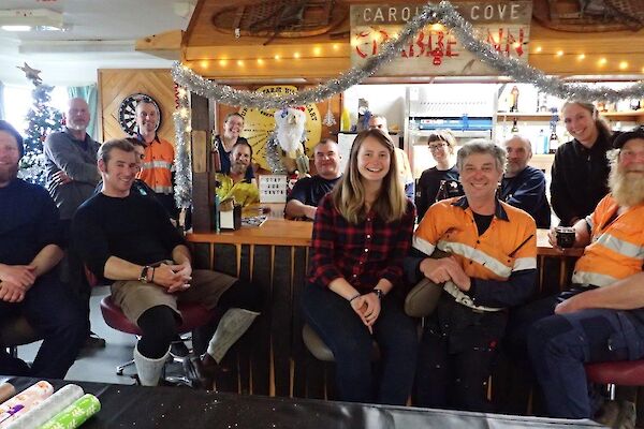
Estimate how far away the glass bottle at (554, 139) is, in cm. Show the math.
Edge pixels: (554, 128), (552, 153)
Actual size ~ 28.8 cm
Size in pixels = sqrt((554 - 552)**2 + (153 - 128)**2) = 25 px
Focal length ~ 530 px
Distance = focal length * actual size / size in pixels = 530 * 28.8 / 25 = 610.6 cm
